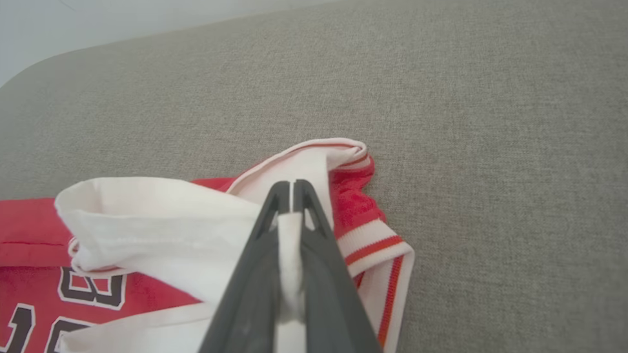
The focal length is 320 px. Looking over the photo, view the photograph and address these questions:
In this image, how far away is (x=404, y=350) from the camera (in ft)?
0.40

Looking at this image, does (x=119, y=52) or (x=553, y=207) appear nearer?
(x=553, y=207)

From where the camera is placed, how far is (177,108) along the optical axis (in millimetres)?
210

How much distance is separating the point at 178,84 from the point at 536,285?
0.23 metres

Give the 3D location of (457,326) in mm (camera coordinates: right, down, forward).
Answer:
(53, 56, 122)

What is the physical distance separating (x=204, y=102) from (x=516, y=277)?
0.19 metres

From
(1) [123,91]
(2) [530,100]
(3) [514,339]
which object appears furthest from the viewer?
(1) [123,91]

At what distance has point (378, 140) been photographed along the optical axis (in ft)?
0.54

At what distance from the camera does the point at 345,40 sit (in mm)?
212

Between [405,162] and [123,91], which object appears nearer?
[405,162]

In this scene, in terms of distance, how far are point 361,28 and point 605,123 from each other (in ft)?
0.48

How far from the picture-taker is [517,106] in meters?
0.15

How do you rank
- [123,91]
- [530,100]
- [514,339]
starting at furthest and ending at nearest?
[123,91]
[530,100]
[514,339]

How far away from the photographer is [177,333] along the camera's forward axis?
0.446 ft

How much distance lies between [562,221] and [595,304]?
0.03 meters

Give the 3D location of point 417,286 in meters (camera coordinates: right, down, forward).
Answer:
(0.041, 0.044, 0.130)

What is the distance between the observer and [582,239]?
12.4 centimetres

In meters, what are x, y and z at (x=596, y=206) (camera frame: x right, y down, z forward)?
(0.112, 0.012, 0.127)

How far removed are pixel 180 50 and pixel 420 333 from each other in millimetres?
252

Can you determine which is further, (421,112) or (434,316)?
(421,112)

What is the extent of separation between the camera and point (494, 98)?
16.0 centimetres

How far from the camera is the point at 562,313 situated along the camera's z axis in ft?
0.38

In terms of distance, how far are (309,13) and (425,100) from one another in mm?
130
